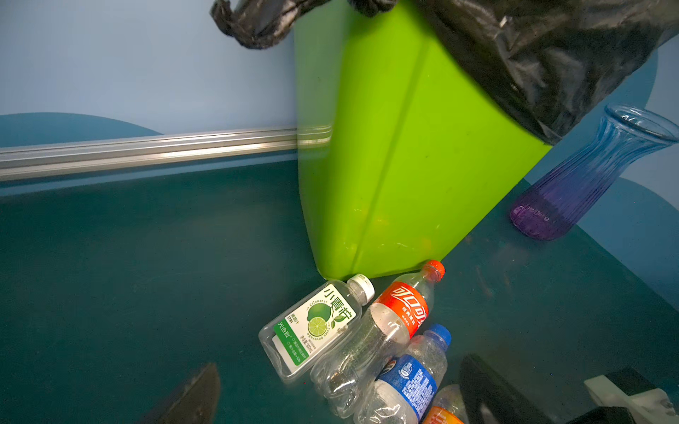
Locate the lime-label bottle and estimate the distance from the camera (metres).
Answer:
[312,327], 0.281 metres

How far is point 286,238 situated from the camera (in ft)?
1.291

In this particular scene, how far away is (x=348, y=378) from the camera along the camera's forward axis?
247mm

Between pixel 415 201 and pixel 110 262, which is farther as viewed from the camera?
pixel 110 262

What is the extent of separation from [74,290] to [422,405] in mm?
440

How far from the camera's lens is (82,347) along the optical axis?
0.271 m

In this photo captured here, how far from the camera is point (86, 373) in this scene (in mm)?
258

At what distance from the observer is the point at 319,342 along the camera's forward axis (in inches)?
10.73

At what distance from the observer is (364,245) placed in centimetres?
29.4

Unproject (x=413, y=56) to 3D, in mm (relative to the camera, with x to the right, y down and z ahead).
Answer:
(45, -94, 138)

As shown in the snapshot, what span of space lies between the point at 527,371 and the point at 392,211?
30.0cm

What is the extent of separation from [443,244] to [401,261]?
0.211 feet

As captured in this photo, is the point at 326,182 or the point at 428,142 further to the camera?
the point at 326,182

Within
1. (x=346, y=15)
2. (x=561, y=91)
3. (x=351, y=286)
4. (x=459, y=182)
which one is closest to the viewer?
(x=346, y=15)

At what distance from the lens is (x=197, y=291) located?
0.324 metres

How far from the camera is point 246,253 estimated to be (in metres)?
0.368

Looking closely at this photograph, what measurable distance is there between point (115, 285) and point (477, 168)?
1.487ft

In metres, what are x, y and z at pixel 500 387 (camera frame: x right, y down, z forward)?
(0.051, 0.046, 0.073)
